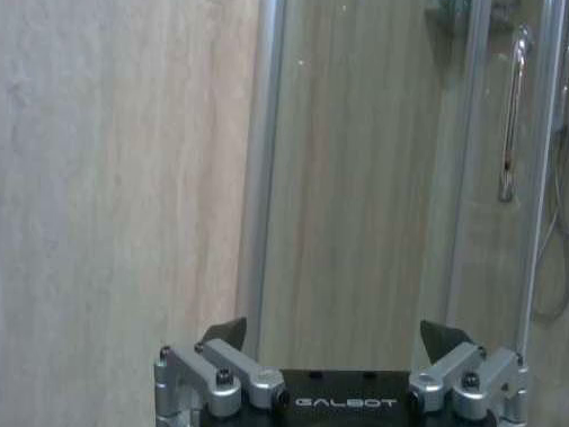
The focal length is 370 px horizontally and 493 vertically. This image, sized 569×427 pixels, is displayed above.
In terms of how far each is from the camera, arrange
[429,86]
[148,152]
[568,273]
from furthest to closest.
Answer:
1. [568,273]
2. [148,152]
3. [429,86]

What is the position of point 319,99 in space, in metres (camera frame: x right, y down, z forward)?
(0.060, -0.142, 0.605)

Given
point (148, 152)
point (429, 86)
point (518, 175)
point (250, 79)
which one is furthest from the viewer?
point (250, 79)

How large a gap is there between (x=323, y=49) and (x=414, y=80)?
0.170 metres

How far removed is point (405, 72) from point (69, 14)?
0.437 metres

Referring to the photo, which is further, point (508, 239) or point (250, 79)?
point (250, 79)

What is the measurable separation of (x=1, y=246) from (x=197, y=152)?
0.263 meters

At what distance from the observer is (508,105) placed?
0.423 m

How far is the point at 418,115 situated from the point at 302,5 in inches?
10.69

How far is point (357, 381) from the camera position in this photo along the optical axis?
12.9 centimetres

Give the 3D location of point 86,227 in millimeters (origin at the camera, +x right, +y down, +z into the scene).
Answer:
(-260, 13, 506)

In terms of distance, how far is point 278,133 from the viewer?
66.2 centimetres

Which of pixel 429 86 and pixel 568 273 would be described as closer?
pixel 429 86

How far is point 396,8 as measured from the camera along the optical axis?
518 millimetres

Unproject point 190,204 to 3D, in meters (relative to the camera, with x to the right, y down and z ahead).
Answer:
(-0.149, -0.011, 0.607)

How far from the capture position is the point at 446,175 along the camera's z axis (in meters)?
0.464

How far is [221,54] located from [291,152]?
0.551 feet

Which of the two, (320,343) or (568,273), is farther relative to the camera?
(568,273)

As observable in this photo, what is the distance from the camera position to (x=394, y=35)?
20.39 inches

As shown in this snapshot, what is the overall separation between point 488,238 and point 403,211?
11.2 cm

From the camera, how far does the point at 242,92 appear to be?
0.654m

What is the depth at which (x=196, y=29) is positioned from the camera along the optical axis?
22.92 inches

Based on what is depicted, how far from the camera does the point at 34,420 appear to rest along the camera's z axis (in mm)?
492
